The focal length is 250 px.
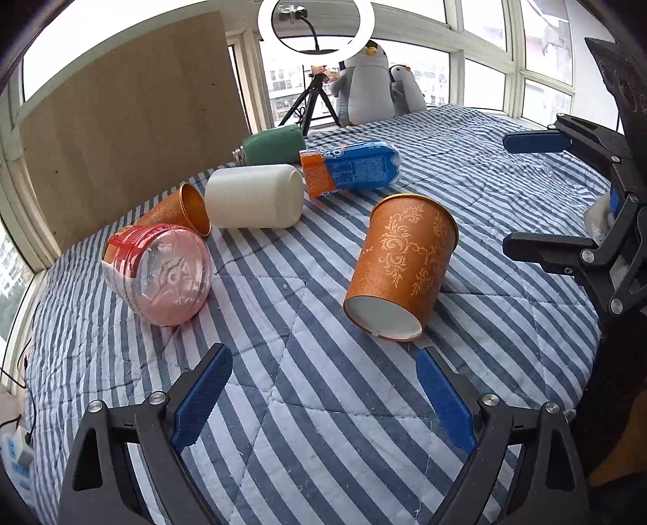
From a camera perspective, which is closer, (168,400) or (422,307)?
(168,400)

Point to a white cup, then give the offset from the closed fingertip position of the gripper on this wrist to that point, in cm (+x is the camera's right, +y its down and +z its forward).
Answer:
[254,197], offset (-7.0, -11.3, 10.3)

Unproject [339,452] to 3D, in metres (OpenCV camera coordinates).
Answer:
(0.009, 0.102, 0.117)

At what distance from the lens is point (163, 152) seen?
0.40 meters

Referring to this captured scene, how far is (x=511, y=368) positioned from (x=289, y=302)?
0.601ft

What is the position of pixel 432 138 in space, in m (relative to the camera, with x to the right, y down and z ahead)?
(0.250, -0.320, 0.478)

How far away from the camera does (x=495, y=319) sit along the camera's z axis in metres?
0.16

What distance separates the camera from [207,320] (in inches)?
7.66

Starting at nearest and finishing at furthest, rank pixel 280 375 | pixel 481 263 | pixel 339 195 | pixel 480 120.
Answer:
pixel 280 375, pixel 481 263, pixel 339 195, pixel 480 120

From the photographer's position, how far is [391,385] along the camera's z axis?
143mm

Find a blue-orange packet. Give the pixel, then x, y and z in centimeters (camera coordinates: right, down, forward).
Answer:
(349,169), at (3.0, -12.8, 27.9)

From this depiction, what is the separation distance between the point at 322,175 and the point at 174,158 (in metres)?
0.38

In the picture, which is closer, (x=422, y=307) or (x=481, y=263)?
(x=422, y=307)

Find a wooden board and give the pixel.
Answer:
(129, 117)

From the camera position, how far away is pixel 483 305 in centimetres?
17.2

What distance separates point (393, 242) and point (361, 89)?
63.4 cm

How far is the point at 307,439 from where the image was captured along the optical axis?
0.12 m

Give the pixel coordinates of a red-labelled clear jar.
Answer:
(159, 274)

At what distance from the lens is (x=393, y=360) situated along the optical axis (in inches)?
6.07

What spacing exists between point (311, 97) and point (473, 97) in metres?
1.03

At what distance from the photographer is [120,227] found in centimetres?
35.5

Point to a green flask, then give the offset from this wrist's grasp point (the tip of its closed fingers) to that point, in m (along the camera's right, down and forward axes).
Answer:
(275, 145), offset (-0.083, -0.255, 0.245)
